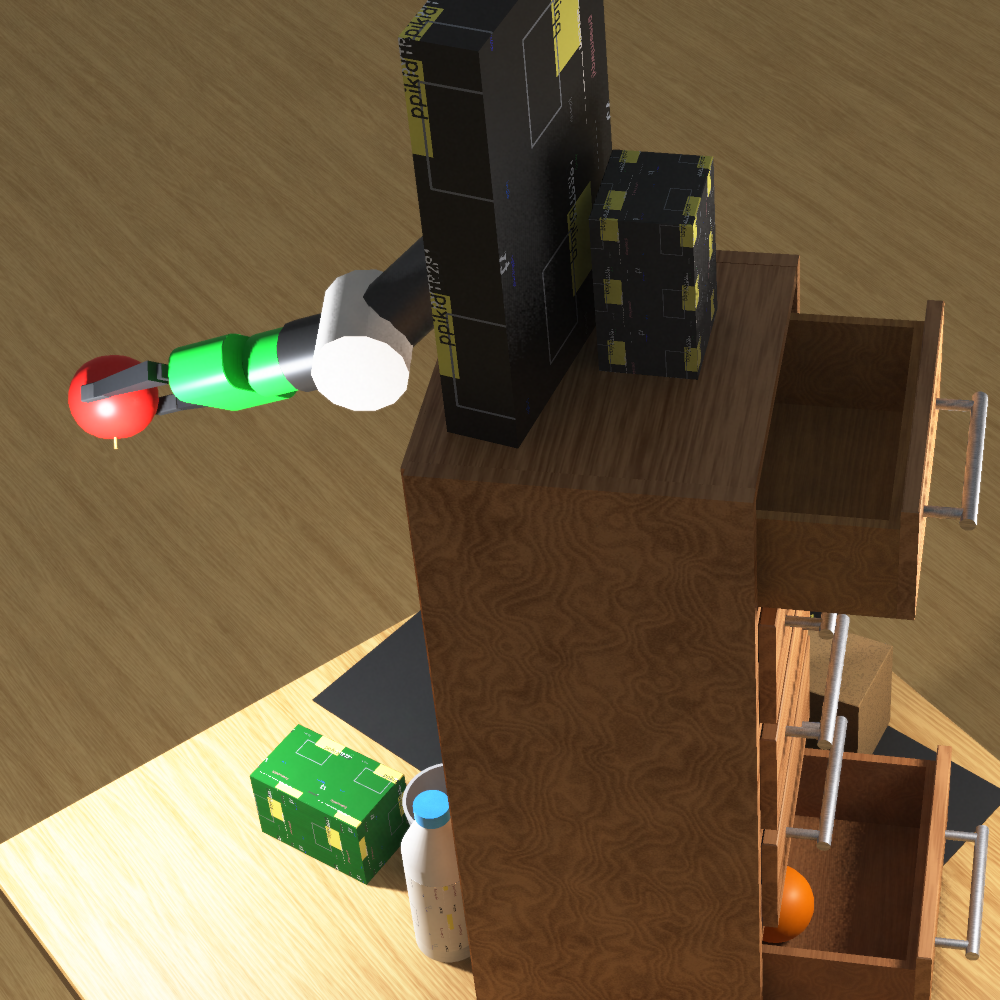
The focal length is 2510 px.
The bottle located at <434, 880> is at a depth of 7 ft.
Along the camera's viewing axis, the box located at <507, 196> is 5 ft out.
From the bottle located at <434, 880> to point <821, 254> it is 7 ft.
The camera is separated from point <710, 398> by 6 ft.
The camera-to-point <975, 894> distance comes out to 7 ft.
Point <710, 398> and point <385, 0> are 10 ft apart.
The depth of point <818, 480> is 6 ft.
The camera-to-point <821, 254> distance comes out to 13 ft.
